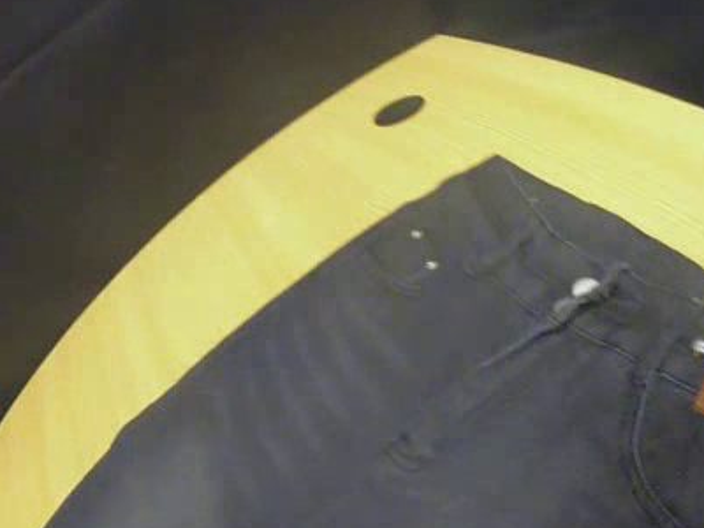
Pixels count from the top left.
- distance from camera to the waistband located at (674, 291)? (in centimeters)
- Approximately 26.2 centimeters.
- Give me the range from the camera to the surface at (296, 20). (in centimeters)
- Approximately 58.4 centimeters.
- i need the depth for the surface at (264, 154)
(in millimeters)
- Approximately 633 millimeters.
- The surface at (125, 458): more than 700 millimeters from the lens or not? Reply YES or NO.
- NO.
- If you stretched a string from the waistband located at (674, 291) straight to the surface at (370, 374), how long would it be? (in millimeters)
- Approximately 179 millimeters.
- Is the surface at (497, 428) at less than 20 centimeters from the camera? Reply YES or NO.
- NO.
